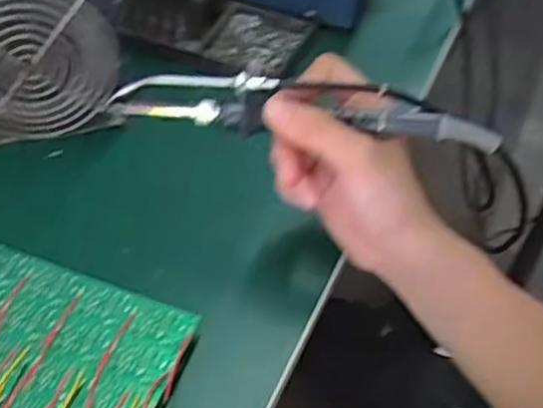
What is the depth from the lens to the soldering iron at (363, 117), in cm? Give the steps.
Opposite edges: (108, 100), (500, 135)
Physical size across the line of sight ~ 21.2 cm
Size in the image = sqrt((500 - 108)**2 + (135 - 100)**2) = 394 px
Focal length ~ 690 px
Depth = focal length * physical size / size in the image = 690 * 21.2 / 394 = 37.1 cm
